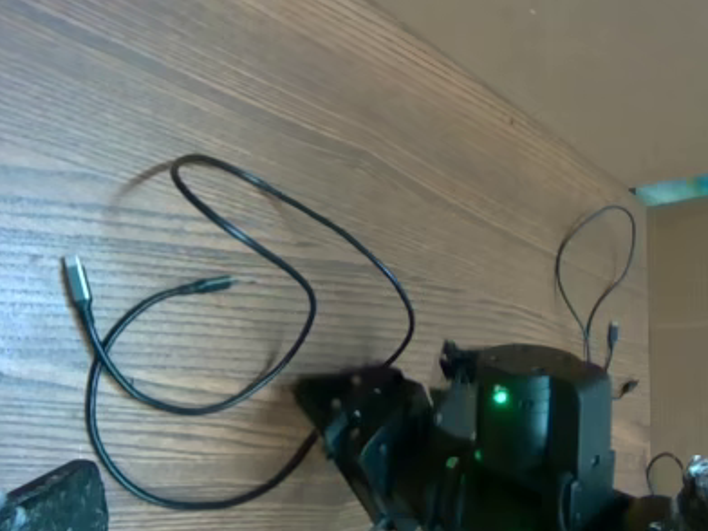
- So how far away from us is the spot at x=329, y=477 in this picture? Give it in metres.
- Roughly 0.476 m.
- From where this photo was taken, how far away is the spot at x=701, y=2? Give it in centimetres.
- Roughly 53.5 cm.
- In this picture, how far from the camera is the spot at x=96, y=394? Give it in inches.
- Roughly 14.6 in.
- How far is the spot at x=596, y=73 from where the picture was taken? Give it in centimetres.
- Roughly 65.6 cm.
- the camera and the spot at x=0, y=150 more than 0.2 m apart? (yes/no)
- Yes.
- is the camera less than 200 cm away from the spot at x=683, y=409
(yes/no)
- Yes.
